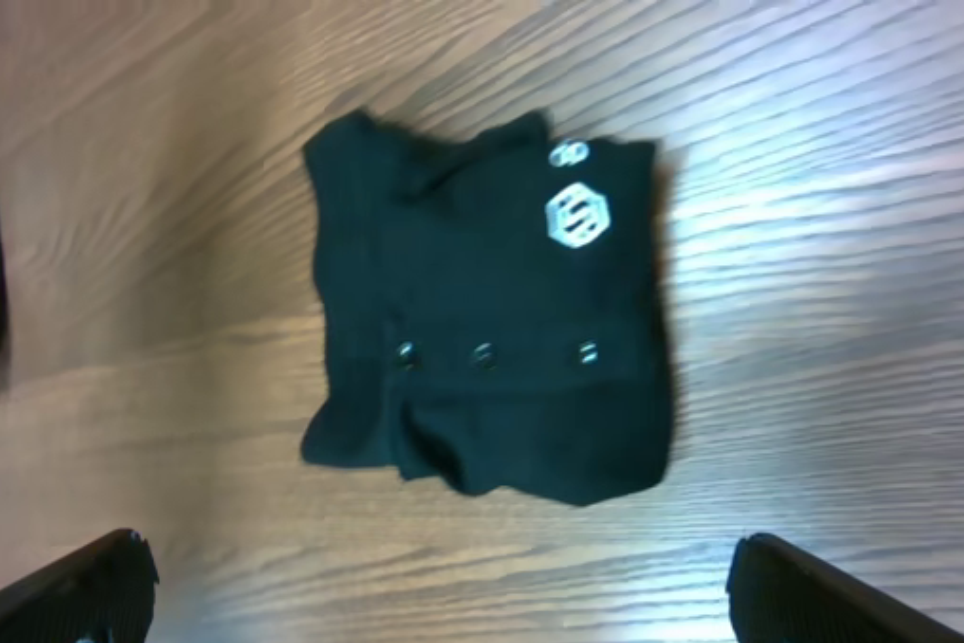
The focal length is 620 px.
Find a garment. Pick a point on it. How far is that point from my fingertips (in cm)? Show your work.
Where the fingertips would meet: at (439, 564), depth ≈ 9.5 cm
Garment: at (486, 277), depth ≈ 25.8 cm
Forward = object depth - fingertip depth = 25.8 - 9.5 = 16.3 cm
Right of the fingertips ≈ 2.0 cm
Down from the fingertips ≈ -6.0 cm
Straight-line distance = √(forward² + right² + down²) = √(16.3² + 2.0² + (-6.0)²) = 17.5 cm
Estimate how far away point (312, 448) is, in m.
0.32
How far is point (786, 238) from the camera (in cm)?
26.8
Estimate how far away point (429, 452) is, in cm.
29.4
